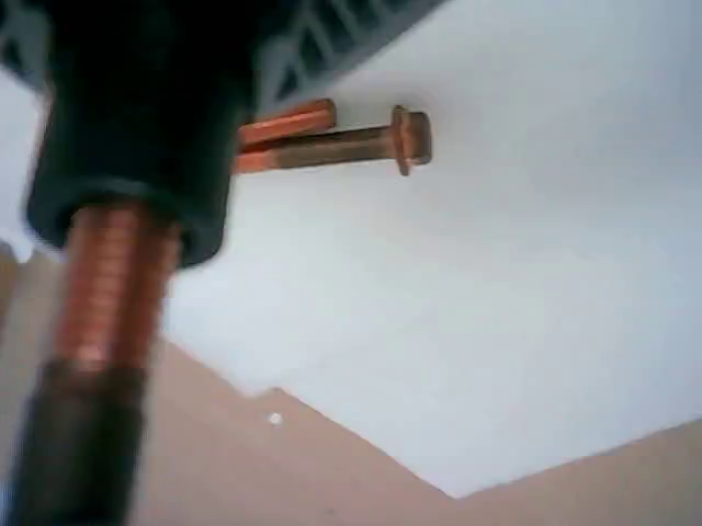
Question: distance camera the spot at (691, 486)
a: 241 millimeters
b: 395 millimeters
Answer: a

